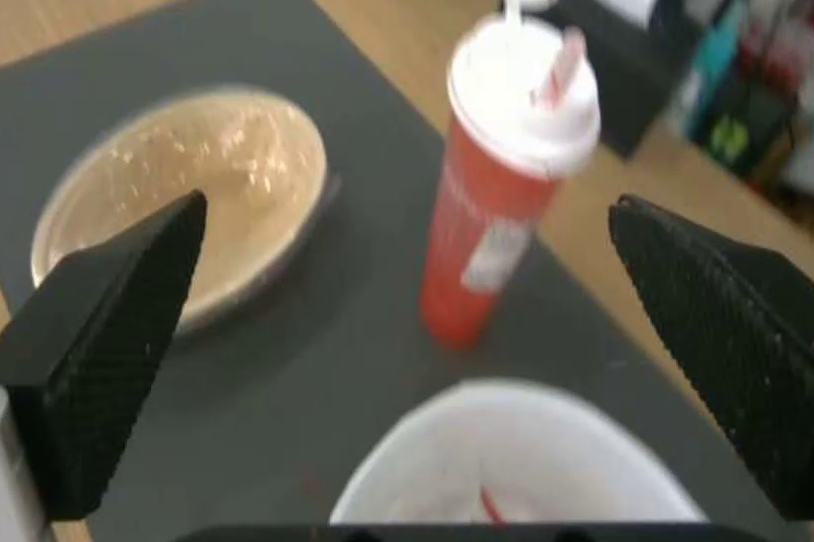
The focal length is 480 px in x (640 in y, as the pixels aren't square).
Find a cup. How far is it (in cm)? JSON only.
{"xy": [500, 190], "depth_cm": 27.0}
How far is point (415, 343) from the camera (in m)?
0.389
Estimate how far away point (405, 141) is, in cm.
51.0
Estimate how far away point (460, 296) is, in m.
0.345
